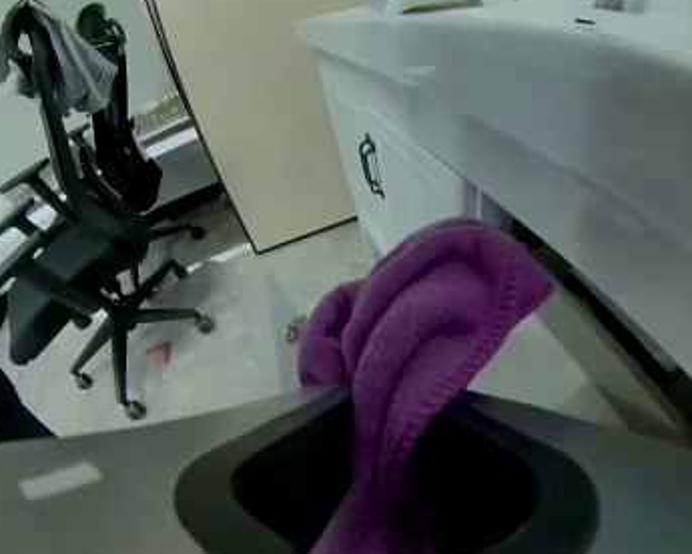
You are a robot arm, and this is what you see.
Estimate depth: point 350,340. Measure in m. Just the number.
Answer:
0.105
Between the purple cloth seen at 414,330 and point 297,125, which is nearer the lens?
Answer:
purple cloth seen at 414,330
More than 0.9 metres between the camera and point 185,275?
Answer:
yes
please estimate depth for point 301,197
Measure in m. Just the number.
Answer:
1.194
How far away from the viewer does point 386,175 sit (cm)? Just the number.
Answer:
49.9
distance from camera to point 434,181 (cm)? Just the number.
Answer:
32.4
